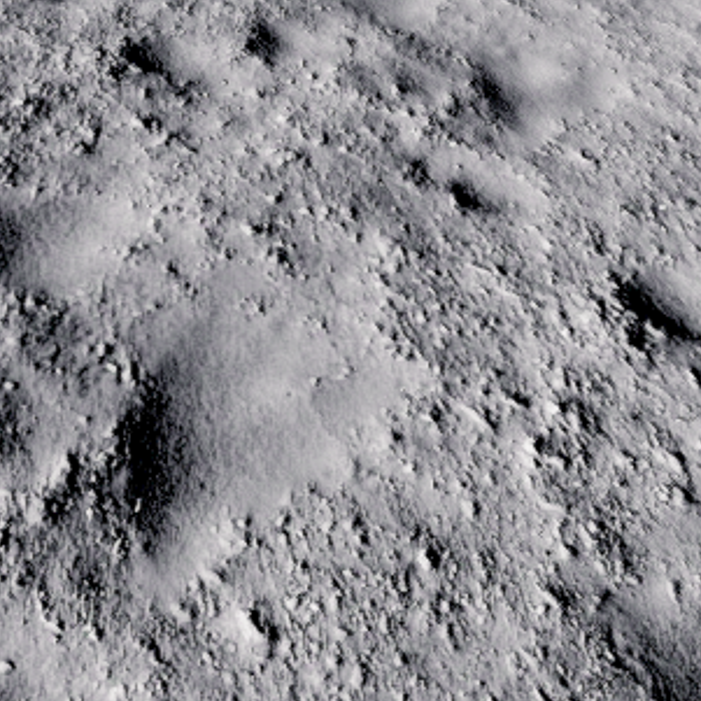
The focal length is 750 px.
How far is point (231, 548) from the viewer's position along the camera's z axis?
3378 millimetres

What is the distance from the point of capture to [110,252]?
4277mm

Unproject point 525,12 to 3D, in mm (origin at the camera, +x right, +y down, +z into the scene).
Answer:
(1610, -3184, 6957)

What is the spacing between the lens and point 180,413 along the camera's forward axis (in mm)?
3727

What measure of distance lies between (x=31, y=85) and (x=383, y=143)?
2.64 meters

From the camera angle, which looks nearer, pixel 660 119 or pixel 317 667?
pixel 317 667

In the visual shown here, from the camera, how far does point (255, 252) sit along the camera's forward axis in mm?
4497

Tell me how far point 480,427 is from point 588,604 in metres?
0.95

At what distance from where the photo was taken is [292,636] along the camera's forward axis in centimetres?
321

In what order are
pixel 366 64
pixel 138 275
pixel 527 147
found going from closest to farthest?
pixel 138 275, pixel 527 147, pixel 366 64

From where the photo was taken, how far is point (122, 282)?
415 cm

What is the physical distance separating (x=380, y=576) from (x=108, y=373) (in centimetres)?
167

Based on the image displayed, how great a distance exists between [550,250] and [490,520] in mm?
2013

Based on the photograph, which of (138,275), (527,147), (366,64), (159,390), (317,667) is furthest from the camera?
(366,64)

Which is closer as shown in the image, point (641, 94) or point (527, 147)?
point (527, 147)

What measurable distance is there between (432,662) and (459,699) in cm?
17

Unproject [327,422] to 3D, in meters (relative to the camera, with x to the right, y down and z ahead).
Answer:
(-0.14, 0.36, 3.87)

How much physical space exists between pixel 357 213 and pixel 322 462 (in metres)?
1.87

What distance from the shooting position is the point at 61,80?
5.26 meters

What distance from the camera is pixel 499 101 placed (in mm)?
5949

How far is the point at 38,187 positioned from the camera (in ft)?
14.8

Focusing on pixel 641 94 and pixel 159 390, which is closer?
pixel 159 390

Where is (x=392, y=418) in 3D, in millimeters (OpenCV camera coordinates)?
(199, 337, 3975)
